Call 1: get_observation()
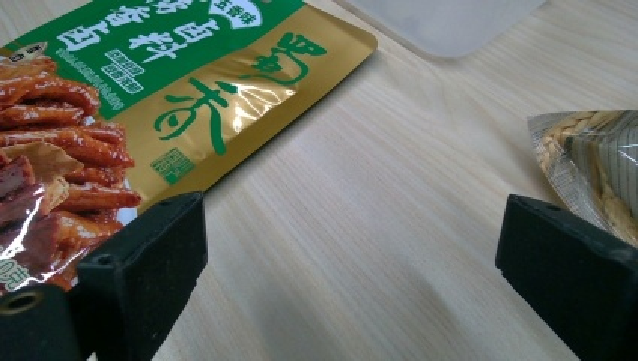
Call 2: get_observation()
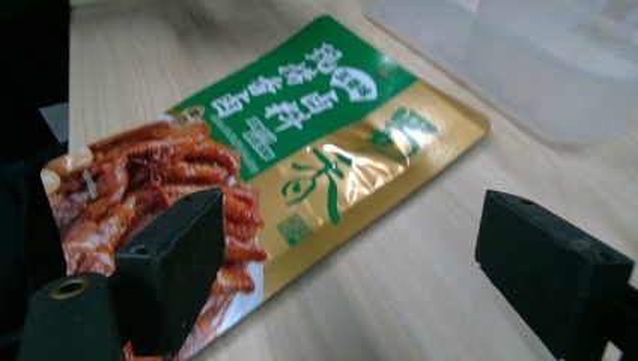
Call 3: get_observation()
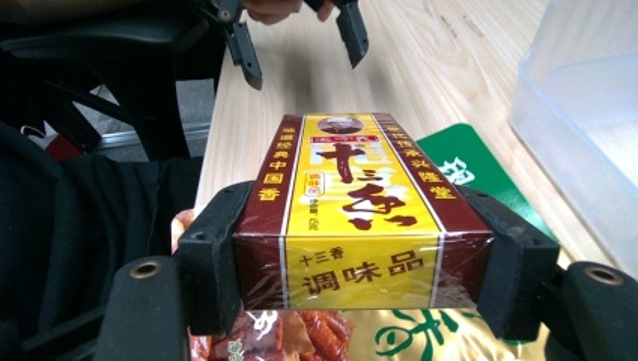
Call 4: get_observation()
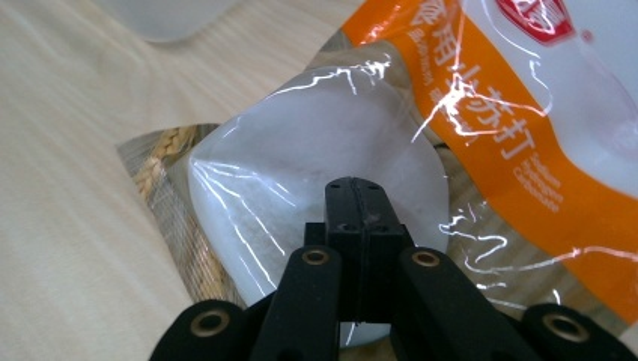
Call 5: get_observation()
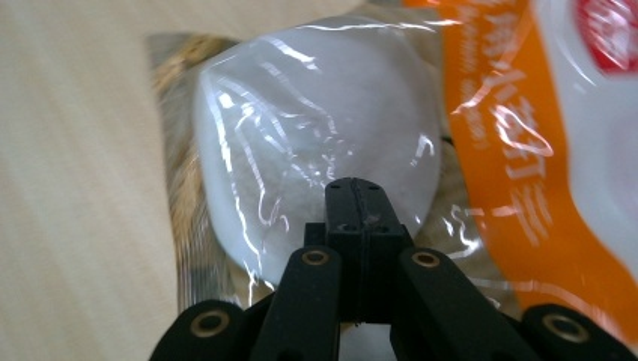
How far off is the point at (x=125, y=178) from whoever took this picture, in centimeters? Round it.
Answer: 14
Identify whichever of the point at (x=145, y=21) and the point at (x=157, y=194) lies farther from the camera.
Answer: point at (x=145, y=21)
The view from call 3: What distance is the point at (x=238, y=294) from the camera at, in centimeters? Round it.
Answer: 8
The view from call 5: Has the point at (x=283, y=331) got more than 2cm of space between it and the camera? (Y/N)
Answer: Y.
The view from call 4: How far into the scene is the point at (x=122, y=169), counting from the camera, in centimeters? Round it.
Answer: 14
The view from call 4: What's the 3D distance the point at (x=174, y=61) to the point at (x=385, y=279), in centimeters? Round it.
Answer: 16
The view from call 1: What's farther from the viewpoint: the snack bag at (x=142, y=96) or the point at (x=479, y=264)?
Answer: snack bag at (x=142, y=96)
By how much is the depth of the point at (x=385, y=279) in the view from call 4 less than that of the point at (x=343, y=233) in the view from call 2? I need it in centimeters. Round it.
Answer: 8
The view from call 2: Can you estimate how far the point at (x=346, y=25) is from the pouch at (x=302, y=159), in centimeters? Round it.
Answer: 17
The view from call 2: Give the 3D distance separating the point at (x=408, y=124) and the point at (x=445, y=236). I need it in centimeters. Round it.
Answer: 7
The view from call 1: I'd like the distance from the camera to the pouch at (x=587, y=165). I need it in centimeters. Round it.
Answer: 13
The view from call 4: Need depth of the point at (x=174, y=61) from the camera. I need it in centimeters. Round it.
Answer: 17
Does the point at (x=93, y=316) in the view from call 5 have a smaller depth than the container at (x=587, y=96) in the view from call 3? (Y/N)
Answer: Y.
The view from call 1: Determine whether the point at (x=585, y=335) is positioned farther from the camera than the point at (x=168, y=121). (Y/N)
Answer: N.
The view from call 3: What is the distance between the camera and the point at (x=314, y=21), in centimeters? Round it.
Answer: 42
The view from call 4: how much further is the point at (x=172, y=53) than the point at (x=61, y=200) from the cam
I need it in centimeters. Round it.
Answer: 3
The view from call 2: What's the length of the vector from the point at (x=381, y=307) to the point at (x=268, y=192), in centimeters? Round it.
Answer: 8
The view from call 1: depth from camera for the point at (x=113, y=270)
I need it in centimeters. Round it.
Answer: 6
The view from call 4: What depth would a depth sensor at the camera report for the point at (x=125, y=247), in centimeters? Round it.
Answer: 13
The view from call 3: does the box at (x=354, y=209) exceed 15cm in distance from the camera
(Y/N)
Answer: N.
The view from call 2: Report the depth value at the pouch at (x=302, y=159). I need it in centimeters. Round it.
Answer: 18
